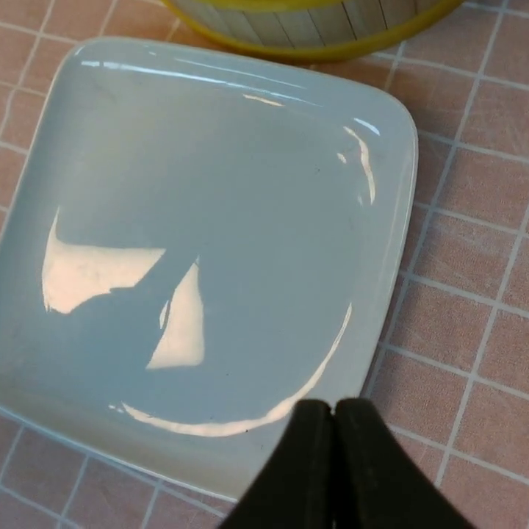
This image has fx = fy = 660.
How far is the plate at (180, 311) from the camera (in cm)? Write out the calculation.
True size ≈ 23.9 cm
Opposite edges: (128, 465), (266, 62)
Apparent size = √((266 - 128)² + (465 - 62)²) = 426 px
Distance from the camera = focal length × true size / apparent size = 660 × 23.9 / 426 = 37.0 cm
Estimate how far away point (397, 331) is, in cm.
35.6
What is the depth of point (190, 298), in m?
0.39
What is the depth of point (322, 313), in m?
0.36
